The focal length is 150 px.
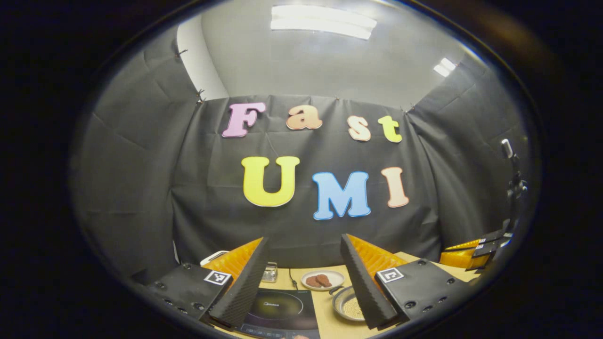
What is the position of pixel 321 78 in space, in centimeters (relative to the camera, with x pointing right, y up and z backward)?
(38.2, 191.0, -221.7)

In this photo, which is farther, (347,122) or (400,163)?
(347,122)

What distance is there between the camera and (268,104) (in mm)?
1167

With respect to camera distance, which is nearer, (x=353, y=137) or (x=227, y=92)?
(x=353, y=137)

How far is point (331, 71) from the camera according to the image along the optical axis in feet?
6.745

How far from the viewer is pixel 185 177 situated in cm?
81.0

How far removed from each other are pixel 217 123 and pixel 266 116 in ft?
1.350

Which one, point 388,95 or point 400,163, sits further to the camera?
point 388,95

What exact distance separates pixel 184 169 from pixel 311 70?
2.560 meters

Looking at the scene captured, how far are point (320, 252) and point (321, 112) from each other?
1176mm

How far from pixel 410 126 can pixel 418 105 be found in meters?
0.369

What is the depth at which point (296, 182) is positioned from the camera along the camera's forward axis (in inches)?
35.47

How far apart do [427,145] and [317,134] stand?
999 mm

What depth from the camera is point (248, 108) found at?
1124 millimetres

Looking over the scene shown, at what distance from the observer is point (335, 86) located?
235.5 cm

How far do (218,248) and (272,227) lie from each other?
0.390 metres

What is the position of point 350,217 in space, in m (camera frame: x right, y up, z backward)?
(0.298, -0.317, -0.834)

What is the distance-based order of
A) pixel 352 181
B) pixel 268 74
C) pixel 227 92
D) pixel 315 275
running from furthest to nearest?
pixel 227 92 > pixel 268 74 > pixel 352 181 > pixel 315 275

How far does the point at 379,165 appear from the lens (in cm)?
98.9

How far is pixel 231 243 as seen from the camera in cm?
73.1

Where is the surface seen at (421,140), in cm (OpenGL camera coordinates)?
(111.3, 32.8, -102.4)

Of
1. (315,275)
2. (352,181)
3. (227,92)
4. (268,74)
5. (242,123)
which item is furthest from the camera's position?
(227,92)

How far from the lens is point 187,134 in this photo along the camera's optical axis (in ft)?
3.092
